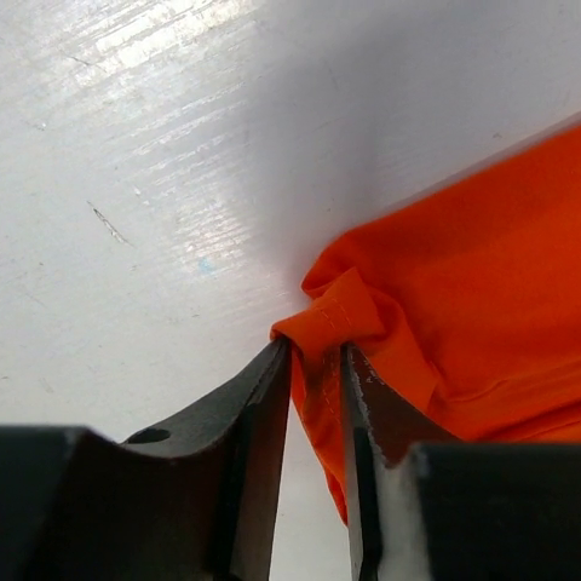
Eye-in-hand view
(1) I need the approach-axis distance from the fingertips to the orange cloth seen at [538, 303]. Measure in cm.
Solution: 2.6 centimetres.
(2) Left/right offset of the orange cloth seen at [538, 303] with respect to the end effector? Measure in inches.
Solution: Right by 3.1 inches.
